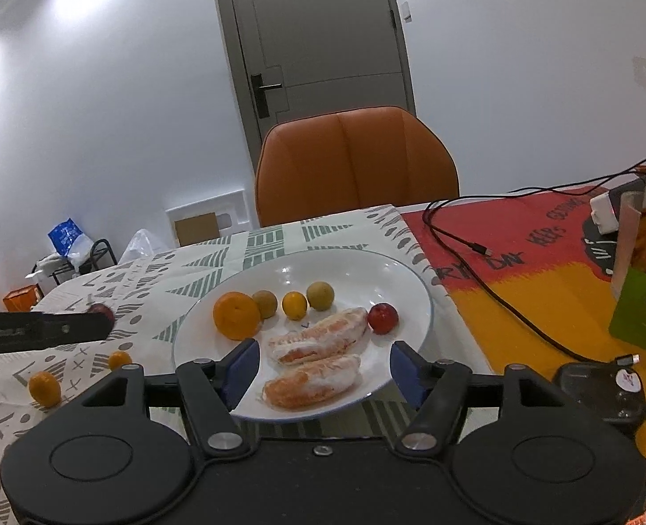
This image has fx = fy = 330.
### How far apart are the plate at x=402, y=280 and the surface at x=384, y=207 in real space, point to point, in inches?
roughly 10.4 in

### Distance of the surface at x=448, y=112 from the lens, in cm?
roughly 121.3 cm

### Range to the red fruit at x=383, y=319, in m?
roughly 0.248 m

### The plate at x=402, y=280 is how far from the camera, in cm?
roughly 27.1 cm

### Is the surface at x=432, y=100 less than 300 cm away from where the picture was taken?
yes

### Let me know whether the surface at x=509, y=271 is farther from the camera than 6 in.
yes

